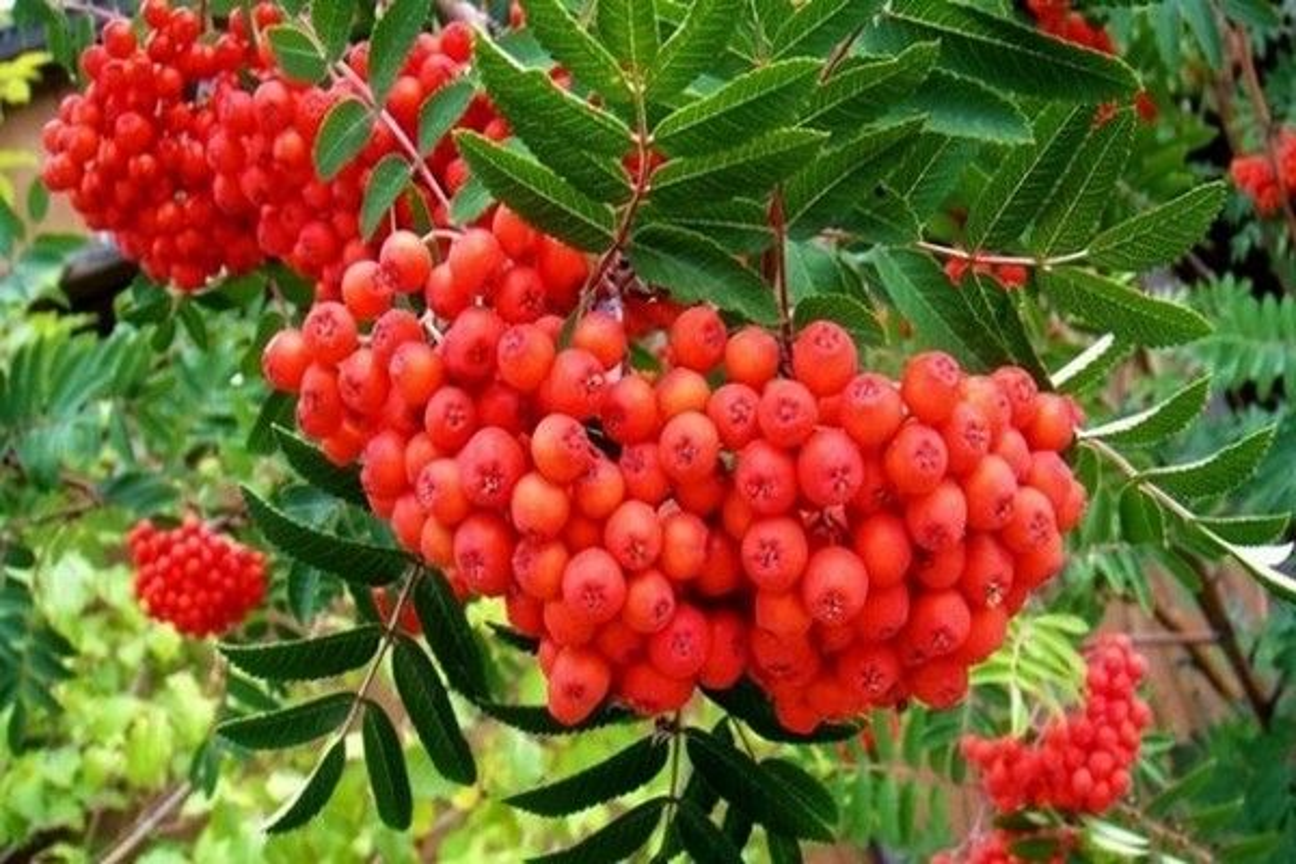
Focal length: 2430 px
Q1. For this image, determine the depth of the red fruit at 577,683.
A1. 32.3 centimetres or so.

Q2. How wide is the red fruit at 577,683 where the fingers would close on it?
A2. That'd be about 0.8 centimetres.

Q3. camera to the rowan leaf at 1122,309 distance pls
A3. The depth is 35.1 centimetres.

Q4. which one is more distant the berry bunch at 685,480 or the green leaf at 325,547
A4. Looks like the green leaf.

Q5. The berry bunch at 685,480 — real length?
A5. 10.6 centimetres, roughly.

